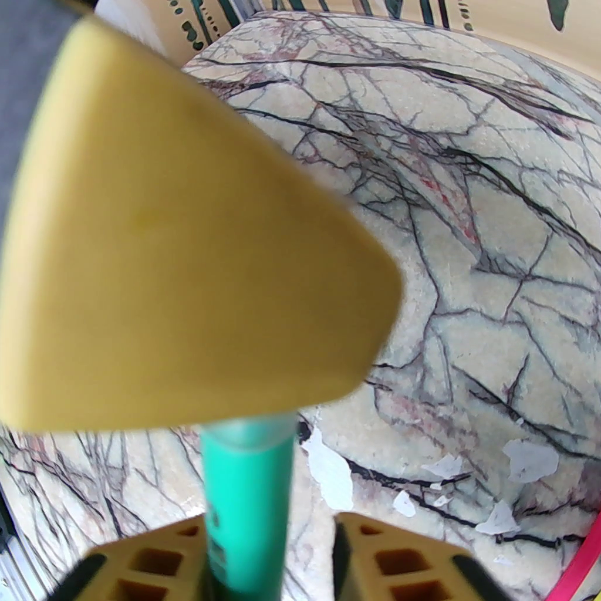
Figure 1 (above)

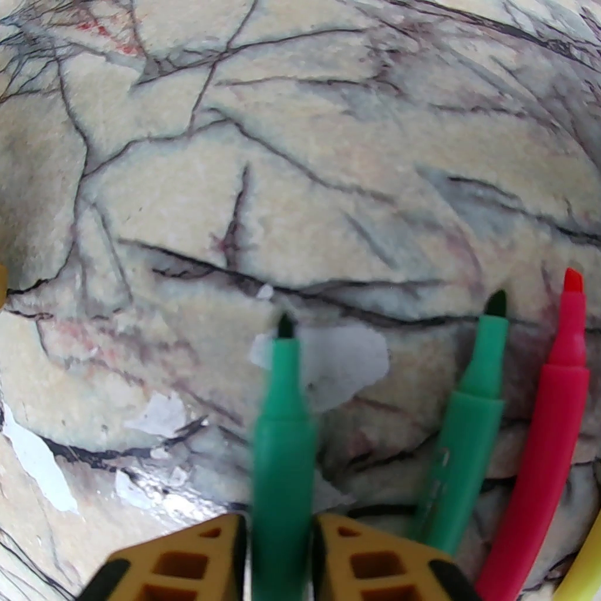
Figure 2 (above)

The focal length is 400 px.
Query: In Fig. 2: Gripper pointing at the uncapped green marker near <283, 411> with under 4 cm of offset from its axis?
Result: Yes.
